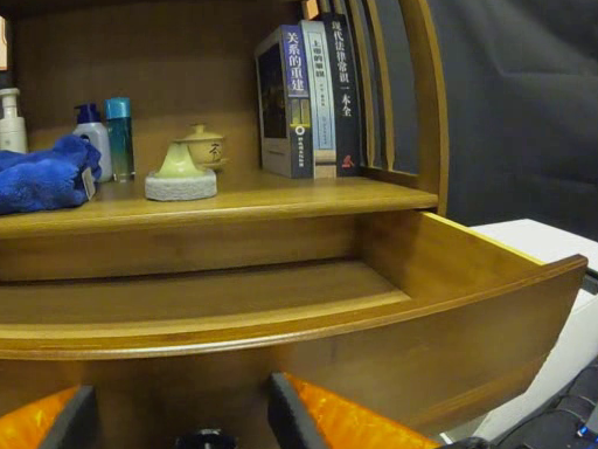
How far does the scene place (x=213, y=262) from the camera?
0.477 metres

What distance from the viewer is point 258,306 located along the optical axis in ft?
1.283

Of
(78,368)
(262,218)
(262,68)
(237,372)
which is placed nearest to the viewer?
(78,368)

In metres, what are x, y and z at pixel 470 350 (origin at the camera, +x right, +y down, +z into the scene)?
(0.101, 0.075, 0.188)

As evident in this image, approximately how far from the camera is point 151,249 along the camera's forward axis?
1.460 feet

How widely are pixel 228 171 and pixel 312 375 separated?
0.513 meters

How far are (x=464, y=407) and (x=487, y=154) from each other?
1.167m

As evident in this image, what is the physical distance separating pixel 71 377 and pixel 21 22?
0.731 m

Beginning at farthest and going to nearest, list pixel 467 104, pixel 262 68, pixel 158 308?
pixel 467 104
pixel 262 68
pixel 158 308

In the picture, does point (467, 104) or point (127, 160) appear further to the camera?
point (467, 104)

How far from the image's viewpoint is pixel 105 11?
52.6 cm

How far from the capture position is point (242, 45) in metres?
0.628

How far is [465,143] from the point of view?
117.8 cm

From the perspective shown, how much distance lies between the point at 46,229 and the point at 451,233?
14.60 inches

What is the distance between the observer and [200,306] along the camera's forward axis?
1.258ft

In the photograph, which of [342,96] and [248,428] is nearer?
[248,428]

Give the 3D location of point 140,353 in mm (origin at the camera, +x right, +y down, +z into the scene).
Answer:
(-56, 56, 126)

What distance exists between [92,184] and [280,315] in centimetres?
28.4

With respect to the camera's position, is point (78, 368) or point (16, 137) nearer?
point (78, 368)

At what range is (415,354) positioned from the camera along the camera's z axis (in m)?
0.172

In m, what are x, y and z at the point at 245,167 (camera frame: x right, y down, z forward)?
(-0.092, -0.116, 0.672)

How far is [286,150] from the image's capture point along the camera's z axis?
535 mm

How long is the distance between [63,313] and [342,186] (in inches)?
14.01
